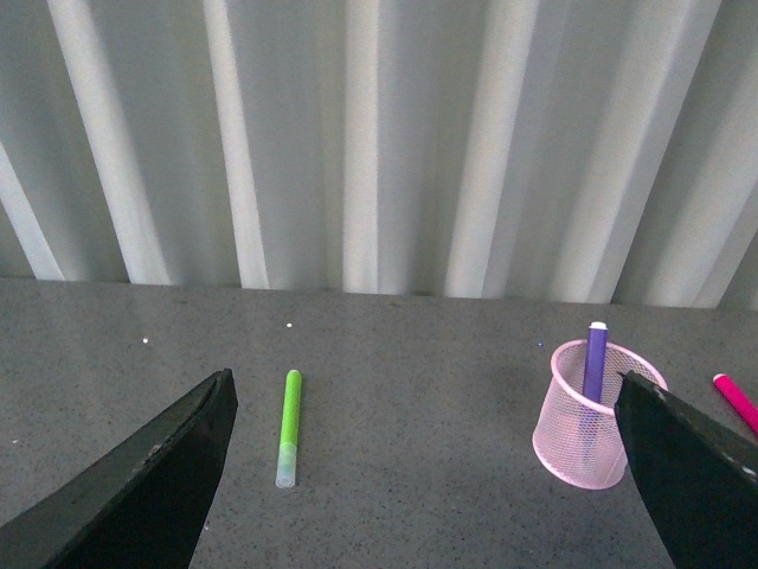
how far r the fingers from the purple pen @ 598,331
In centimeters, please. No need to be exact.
roughly 35 cm
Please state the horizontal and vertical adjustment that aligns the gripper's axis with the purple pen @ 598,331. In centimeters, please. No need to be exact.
right by 18 cm; down by 16 cm
